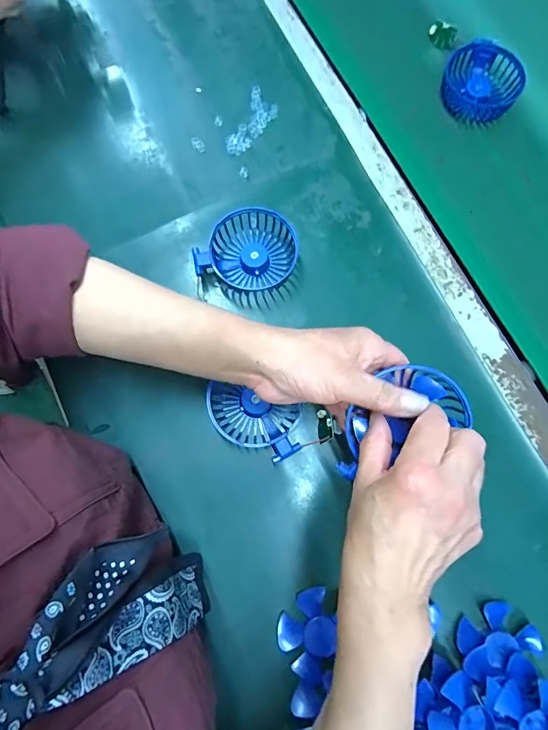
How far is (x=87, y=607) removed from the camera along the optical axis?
234 millimetres

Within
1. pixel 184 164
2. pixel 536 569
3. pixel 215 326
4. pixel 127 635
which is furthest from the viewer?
pixel 184 164

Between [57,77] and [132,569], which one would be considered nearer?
[132,569]

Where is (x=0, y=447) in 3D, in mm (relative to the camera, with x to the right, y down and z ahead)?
(-168, 51, 255)

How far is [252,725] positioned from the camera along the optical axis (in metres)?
0.355

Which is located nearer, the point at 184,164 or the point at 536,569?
the point at 536,569

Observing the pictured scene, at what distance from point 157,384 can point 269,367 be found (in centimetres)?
17.6

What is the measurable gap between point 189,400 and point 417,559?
0.859 feet

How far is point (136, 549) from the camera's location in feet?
0.869

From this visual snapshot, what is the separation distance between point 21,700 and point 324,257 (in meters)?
0.407

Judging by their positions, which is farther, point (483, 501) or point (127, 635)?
point (483, 501)

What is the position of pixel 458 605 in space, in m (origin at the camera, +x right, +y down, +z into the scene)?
(0.170, 0.222, 0.383)

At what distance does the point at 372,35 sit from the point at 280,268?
36.2 centimetres

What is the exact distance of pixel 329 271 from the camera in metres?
0.445

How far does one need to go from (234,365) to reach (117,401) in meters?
0.176

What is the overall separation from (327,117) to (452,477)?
0.422 metres

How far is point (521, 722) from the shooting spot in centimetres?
33.3

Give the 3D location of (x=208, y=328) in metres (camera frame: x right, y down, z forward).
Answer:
(-0.047, -0.026, 0.295)

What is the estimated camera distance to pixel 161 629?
0.834 feet

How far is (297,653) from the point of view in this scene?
367 millimetres

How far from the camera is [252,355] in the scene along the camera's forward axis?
288mm

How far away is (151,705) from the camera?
0.225 m

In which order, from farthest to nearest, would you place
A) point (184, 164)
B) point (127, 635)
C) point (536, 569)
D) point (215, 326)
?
point (184, 164) > point (536, 569) > point (215, 326) > point (127, 635)
